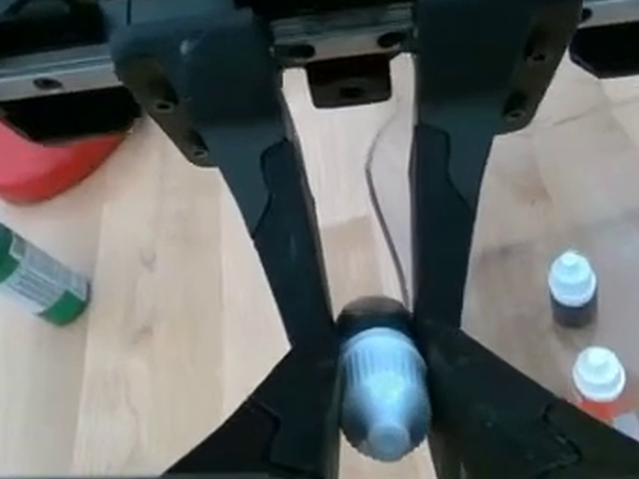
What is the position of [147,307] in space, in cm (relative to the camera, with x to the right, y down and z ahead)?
(-9.4, 3.7, 33.2)

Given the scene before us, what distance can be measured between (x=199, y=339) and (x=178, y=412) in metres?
0.04

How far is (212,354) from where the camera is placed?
0.997 feet

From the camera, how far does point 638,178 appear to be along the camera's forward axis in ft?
0.86

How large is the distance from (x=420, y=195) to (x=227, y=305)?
208 mm

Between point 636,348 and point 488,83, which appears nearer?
point 488,83

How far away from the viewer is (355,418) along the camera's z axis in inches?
3.49

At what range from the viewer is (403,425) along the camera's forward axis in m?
0.09

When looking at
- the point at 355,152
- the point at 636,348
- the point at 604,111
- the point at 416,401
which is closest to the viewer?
the point at 416,401

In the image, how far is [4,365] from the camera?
0.35 m

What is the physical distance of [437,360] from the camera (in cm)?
9.0

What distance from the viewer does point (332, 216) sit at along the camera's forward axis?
0.31m

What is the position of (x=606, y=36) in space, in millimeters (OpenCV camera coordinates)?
(71, -51, 150)

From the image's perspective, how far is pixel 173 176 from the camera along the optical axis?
1.202ft

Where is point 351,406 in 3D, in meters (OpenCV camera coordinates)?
(0.005, 0.025, 0.090)

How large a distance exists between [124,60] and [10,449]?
0.28 meters

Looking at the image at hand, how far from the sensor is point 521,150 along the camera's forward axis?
290mm

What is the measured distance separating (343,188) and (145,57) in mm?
206

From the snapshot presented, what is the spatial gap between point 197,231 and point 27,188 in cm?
13.5

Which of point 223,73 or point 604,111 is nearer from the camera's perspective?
point 223,73

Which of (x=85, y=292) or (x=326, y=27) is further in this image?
(x=85, y=292)

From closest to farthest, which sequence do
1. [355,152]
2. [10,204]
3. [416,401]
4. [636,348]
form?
[416,401]
[636,348]
[355,152]
[10,204]

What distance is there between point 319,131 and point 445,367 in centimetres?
26.6
